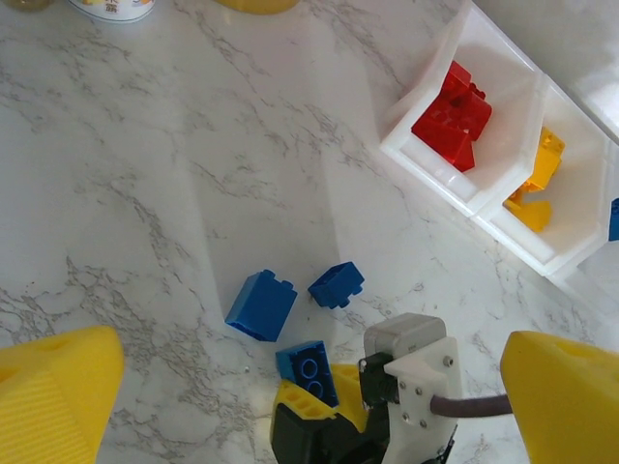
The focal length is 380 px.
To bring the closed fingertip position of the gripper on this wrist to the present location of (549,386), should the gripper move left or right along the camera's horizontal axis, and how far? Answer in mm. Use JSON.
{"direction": "right", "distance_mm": 49}

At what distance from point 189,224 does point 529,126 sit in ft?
1.103

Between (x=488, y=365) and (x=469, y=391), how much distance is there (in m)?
0.038

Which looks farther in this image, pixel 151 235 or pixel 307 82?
pixel 307 82

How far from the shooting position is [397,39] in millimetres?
435

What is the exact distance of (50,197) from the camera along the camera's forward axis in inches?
9.62

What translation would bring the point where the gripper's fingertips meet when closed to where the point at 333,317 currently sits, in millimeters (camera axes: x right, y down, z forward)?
(20, 43, 220)

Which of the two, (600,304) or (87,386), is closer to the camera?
(87,386)

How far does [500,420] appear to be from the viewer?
1.214 feet

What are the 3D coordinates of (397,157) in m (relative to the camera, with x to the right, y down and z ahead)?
(0.082, -0.068, 0.349)

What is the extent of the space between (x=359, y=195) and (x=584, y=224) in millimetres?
247

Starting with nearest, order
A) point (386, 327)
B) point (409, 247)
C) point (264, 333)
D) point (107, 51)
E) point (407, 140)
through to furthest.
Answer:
point (386, 327) → point (264, 333) → point (107, 51) → point (407, 140) → point (409, 247)

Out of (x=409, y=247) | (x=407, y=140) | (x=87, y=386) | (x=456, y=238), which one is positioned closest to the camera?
(x=87, y=386)

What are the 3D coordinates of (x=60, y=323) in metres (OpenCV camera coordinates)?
(-0.153, 0.057, 0.231)

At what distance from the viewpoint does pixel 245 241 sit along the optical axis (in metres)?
0.297

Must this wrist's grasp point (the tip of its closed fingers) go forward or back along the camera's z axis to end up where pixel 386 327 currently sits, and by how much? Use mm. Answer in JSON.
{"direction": "forward", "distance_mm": 100}

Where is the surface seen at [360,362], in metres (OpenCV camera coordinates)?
(0.027, 0.069, 0.198)

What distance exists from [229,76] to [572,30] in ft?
1.672

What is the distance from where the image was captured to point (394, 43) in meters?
0.431

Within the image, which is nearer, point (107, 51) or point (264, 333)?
point (264, 333)

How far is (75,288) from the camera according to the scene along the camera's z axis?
23.9cm

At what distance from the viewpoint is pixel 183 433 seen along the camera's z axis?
0.808ft

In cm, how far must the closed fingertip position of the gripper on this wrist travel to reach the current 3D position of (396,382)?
10.0

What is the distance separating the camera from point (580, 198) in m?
0.417

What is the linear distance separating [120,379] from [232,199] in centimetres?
21.3

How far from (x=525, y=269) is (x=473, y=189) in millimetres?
150

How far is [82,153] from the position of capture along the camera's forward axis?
259 millimetres
